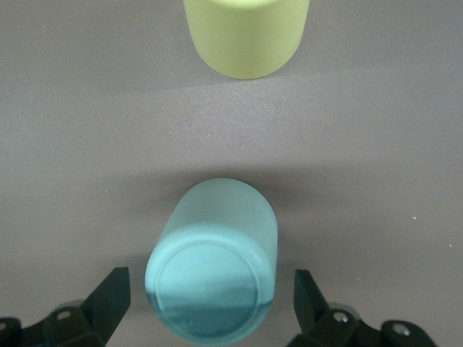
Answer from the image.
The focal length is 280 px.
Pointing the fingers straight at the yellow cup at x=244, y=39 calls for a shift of 2 centimetres to the right and 13 centimetres up.
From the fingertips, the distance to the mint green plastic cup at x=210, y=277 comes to 5 centimetres.
